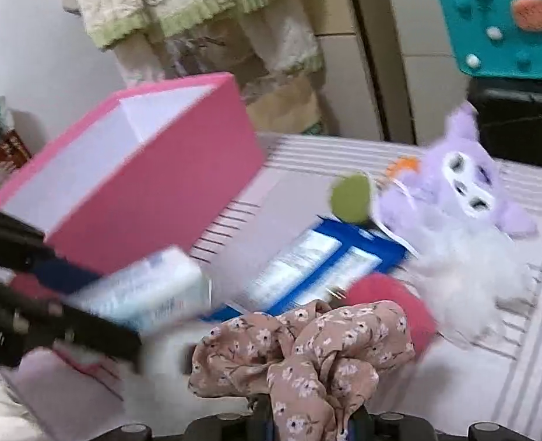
Distance (the surface at (450,86), the surface at (434,125)) ... 12.8 centimetres.
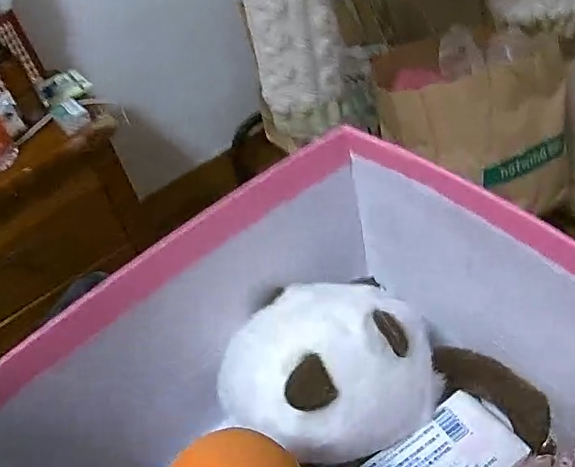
Distance (the surface at (136,409), the surface at (49,359)) ... 4.8 centimetres.
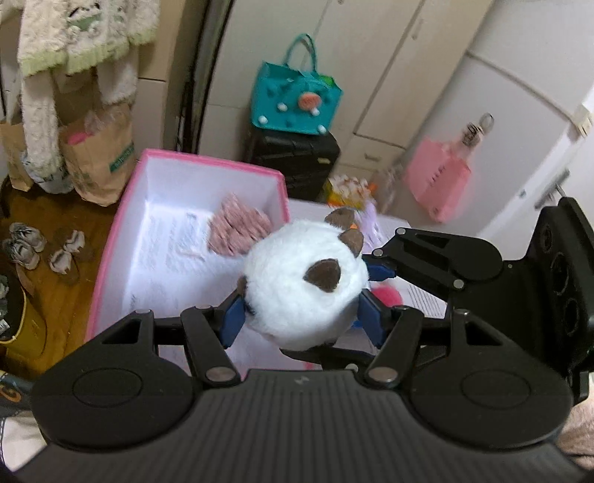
Distance (the surface at (135,58), the surface at (512,295)) ... 120.2 centimetres.
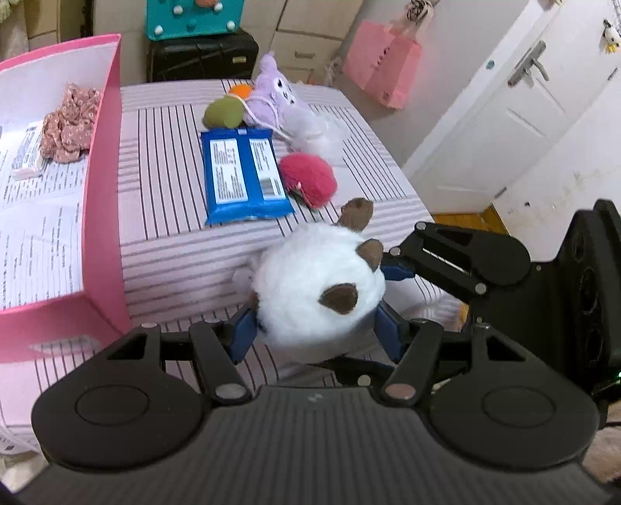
Distance (the surface at (202,154), the surface at (134,92)) ... 15.9 centimetres.
